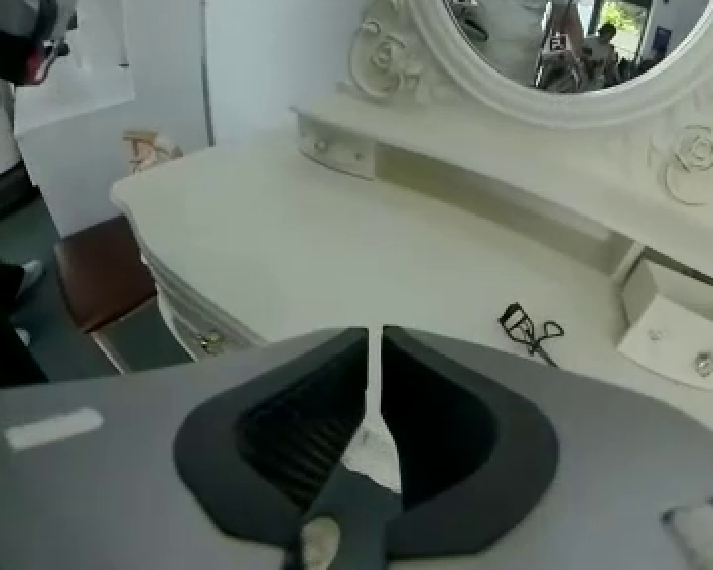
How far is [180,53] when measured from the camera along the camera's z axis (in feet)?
2.30

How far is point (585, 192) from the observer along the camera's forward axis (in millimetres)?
331

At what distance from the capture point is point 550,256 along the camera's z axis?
0.38 metres

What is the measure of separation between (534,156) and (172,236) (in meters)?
0.52

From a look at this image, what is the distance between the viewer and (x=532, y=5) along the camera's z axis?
0.905 ft

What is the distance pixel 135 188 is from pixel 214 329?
0.27 m

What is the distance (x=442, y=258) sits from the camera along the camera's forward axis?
363 mm

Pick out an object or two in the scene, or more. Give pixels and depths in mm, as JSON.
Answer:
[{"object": "curler", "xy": [534, 333], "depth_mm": 292}]

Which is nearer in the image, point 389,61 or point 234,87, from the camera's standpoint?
point 389,61

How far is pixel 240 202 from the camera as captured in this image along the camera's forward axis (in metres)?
0.41

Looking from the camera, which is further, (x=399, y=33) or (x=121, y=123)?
(x=121, y=123)

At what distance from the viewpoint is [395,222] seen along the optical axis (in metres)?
0.41

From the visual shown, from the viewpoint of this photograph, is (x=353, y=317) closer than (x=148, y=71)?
Yes

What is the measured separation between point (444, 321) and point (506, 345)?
6.5cm

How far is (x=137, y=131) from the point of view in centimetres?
71.0

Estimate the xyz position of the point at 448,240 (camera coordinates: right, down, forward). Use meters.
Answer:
(0.121, -0.055, 0.388)

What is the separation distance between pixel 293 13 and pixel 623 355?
868 mm

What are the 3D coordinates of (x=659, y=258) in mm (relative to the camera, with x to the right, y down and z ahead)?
(374, -4, 283)
